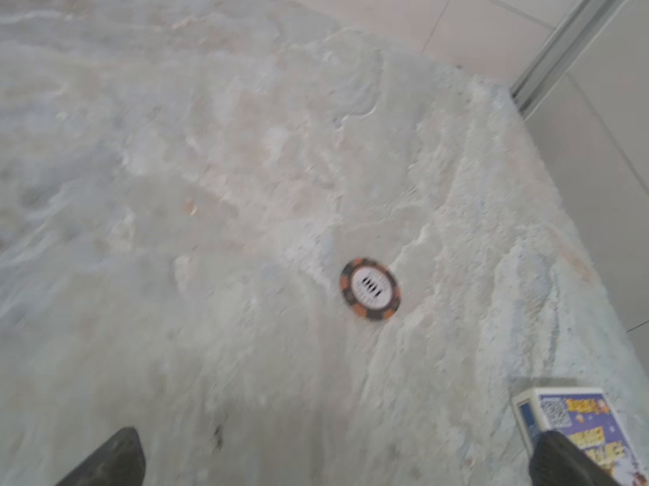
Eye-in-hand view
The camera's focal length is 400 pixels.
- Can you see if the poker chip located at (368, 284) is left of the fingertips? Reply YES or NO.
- NO
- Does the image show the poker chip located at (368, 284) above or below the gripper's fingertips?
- above
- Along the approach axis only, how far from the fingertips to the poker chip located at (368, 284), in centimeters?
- roughly 13.8 centimeters
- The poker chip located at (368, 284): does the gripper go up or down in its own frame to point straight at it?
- down
